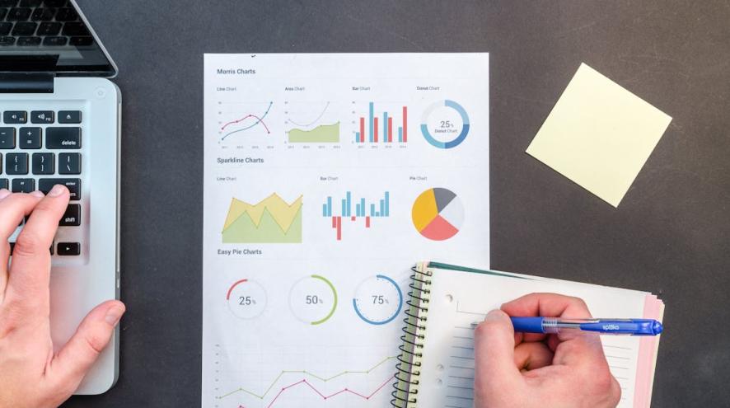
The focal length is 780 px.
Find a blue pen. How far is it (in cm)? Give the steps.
Position in the image: (587, 325)
Endpoints: (512, 324), (662, 327)
Apparent size = √((662 - 512)² + (327 - 324)²) = 150 px
Real size ≈ 9.9 cm
Distance = focal length · real size / apparent size = 780 · 9.9 / 150 = 51.5 cm
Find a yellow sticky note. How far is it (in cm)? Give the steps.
Position in the image: (599, 134)
Endpoints: (540, 129), (658, 141)
Apparent size = √((658 - 540)² + (141 - 129)²) = 119 px
Real size ≈ 8.9 cm
Distance = focal length · real size / apparent size = 780 · 8.9 / 119 = 58.3 cm
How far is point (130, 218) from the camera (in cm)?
58.4
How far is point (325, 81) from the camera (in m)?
0.590
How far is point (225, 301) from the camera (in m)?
0.581
